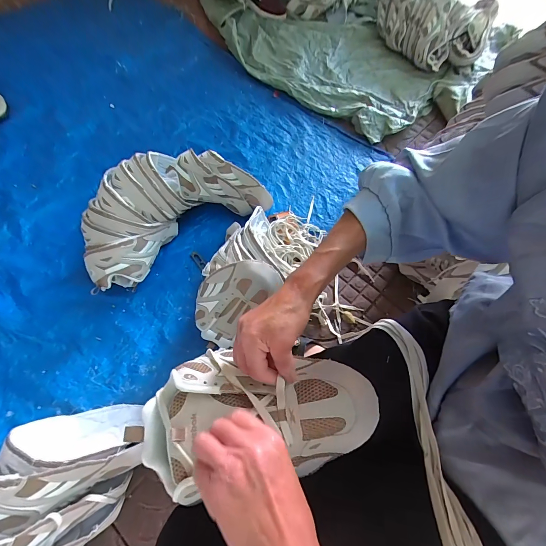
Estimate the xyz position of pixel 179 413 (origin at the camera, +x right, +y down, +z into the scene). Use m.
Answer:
(-0.096, 0.144, 0.301)

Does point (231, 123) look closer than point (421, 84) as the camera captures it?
Yes

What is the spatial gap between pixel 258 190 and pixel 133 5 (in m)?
0.99

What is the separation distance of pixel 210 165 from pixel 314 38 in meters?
0.92

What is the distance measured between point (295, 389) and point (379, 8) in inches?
63.19

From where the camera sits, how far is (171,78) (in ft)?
3.51

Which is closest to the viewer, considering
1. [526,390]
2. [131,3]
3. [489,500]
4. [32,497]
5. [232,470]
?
[232,470]

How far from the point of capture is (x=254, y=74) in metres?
1.15

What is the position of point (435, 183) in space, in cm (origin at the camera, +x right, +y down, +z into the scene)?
(16.4, -9.0, 29.6)

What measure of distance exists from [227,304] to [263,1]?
1.46 meters

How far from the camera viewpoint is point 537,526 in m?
0.26

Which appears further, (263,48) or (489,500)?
(263,48)

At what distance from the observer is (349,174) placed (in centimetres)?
96.5

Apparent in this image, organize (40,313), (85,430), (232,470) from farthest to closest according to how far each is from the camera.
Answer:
(40,313) > (85,430) > (232,470)

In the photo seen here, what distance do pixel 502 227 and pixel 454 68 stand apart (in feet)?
4.37

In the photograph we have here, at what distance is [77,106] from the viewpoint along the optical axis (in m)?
1.02

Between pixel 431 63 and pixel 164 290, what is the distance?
1356 millimetres

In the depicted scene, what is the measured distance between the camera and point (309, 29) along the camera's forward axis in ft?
4.08

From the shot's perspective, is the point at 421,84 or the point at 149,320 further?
the point at 421,84

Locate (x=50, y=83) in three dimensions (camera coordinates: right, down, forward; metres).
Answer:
(-0.763, -0.649, 1.004)

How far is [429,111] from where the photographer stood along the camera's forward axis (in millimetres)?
1100

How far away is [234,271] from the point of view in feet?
1.88

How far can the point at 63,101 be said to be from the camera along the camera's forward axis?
3.340ft
